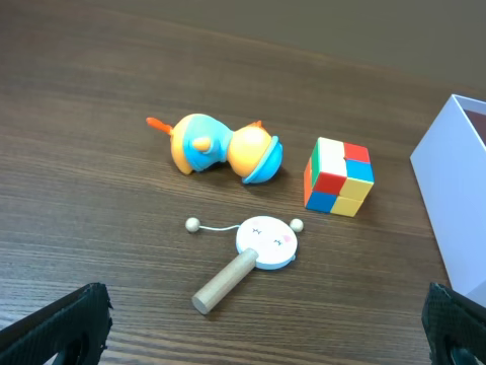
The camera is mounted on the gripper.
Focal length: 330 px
With respect to the gripper tips, the lateral displacement of the multicoloured puzzle cube is 60 millimetres right.
The gripper's remaining advance to be level with the multicoloured puzzle cube is 185 millimetres.
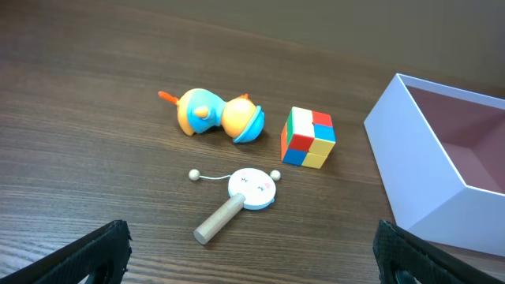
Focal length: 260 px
With respect to the gripper tips, the lateral displacement of the multicoloured puzzle cube is 60 millimetres right.
The gripper's remaining advance to be level with the multicoloured puzzle cube is 185 millimetres.
